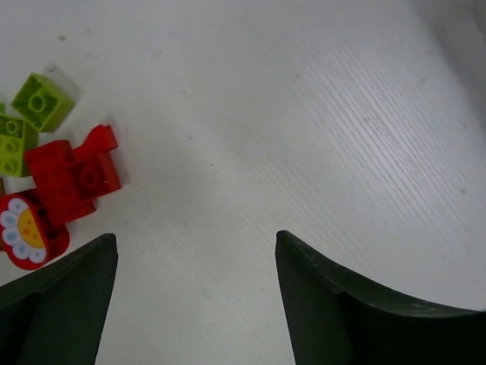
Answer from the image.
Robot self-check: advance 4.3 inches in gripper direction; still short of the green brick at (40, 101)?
Yes
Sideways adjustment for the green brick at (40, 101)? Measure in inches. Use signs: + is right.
-4.8
